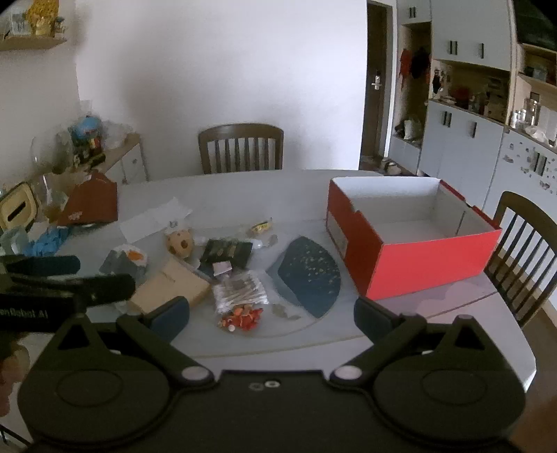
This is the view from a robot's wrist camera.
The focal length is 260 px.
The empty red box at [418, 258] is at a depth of 12.6 inches.
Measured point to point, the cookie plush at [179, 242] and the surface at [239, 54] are 45.5 inches apart.
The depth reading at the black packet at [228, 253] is 16.8 inches.
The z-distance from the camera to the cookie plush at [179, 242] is 15.8 inches.
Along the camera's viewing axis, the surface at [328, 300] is 14.6 inches out.
